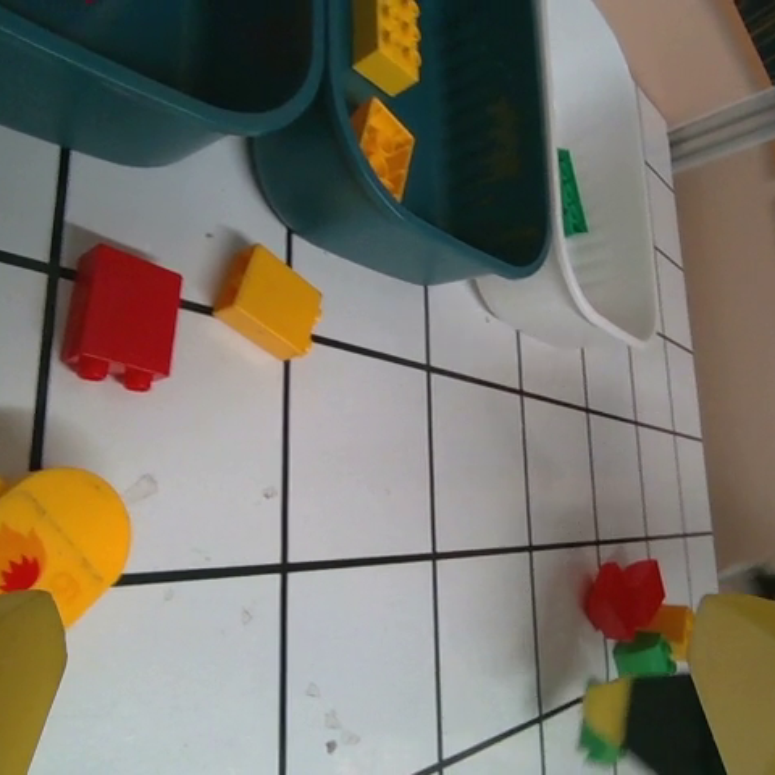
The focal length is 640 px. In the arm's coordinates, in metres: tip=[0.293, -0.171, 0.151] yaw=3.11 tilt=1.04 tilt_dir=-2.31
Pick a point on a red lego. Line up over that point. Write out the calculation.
Red lego: at (120, 330)
Where the gripper would land: (13, 589)
Error right in the picture ~ 0.016 m
Error up in the picture ~ 0.081 m
Picture right, in the arm's axes = (cos(yaw), sin(yaw)) = (cos(3.11), sin(3.11)) = (-1.000, 0.032)
Picture up, in the arm's axes = (-sin(yaw), cos(yaw)) = (-0.032, -1.000)
Move = error right * picture right + error up * picture up = 0.016 * (-1.000, 0.032) + 0.081 * (-0.032, -1.000) = (-0.019, -0.080) m
Goal = tip + move = (0.293, -0.171) + (-0.019, -0.080) = (0.274, -0.251) m
Distance to move = sqrt((-0.019)**2 + (-0.080)**2) = 0.082 m
Lined up to begin with (within 0.02 m)? 0.082 >= 0.02, so no
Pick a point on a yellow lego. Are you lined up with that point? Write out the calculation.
Yellow lego: at (267, 302)
Where the gripper would land: (13, 589)
Error right in the picture ~ 0.074 m
Error up in the picture ~ 0.107 m
Picture right, in the arm's axes = (cos(yaw), sin(yaw)) = (cos(3.11), sin(3.11)) = (-1.000, 0.032)
Picture up, in the arm's axes = (-sin(yaw), cos(yaw)) = (-0.032, -1.000)
Move = error right * picture right + error up * picture up = 0.074 * (-1.000, 0.032) + 0.107 * (-0.032, -1.000) = (-0.077, -0.105) m
Goal = tip + move = (0.293, -0.171) + (-0.077, -0.105) = (0.216, -0.276) m
Distance to move = sqrt((-0.077)**2 + (-0.105)**2) = 0.130 m
Lined up (within 0.02 m)? 0.130 >= 0.02, so no
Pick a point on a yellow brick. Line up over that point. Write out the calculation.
Yellow brick: at (386, 141)
Where the gripper would land: (13, 589)
Error right in the picture ~ 0.134 m
Error up in the picture ~ 0.208 m
Picture right, in the arm's axes = (cos(yaw), sin(yaw)) = (cos(3.11), sin(3.11)) = (-1.000, 0.032)
Picture up, in the arm's axes = (-sin(yaw), cos(yaw)) = (-0.032, -1.000)
Move = error right * picture right + error up * picture up = 0.134 * (-1.000, 0.032) + 0.208 * (-0.032, -1.000) = (-0.141, -0.204) m
Goal = tip + move = (0.293, -0.171) + (-0.141, -0.204) = (0.152, -0.375) m
Distance to move = sqrt((-0.141)**2 + (-0.204)**2) = 0.248 m
Lined up to begin with (within 0.02 m)? 0.248 >= 0.02, so no
